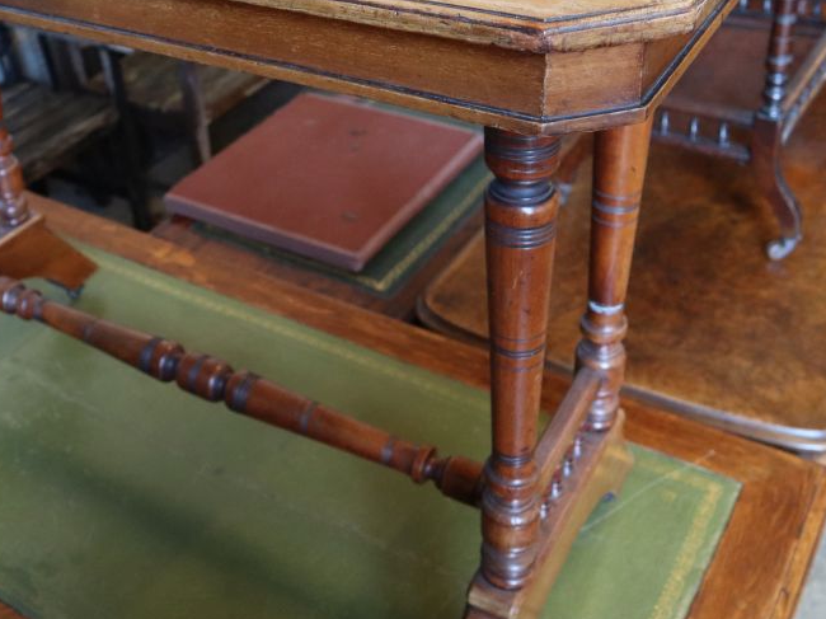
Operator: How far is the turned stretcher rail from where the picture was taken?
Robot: roughly 1.49 m
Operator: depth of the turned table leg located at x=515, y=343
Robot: roughly 1.17 m
